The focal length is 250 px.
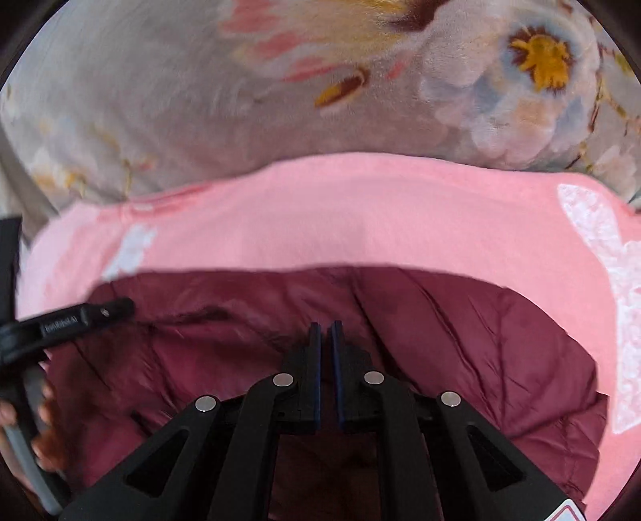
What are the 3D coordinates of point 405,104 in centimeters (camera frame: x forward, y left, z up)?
(17.3, -7.3, 14.4)

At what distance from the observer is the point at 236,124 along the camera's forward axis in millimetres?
198

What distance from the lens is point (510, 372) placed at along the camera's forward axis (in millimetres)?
87

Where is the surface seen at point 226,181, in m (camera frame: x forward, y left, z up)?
(0.282, 0.120, 0.109)

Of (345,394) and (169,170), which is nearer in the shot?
(345,394)

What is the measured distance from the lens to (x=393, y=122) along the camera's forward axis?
19.4cm

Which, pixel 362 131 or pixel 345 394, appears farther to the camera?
pixel 362 131

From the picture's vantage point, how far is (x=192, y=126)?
194mm

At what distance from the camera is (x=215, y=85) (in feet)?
0.50

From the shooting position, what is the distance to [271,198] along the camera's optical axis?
8.86 inches

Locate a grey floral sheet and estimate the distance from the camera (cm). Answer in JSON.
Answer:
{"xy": [160, 100], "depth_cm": 15.7}

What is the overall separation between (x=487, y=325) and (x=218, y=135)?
272mm

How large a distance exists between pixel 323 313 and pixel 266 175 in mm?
184

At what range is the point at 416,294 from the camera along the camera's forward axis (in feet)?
0.40

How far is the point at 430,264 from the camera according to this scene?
153mm

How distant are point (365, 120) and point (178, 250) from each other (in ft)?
0.75

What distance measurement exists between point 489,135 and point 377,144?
122mm

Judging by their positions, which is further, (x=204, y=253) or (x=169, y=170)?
(x=169, y=170)
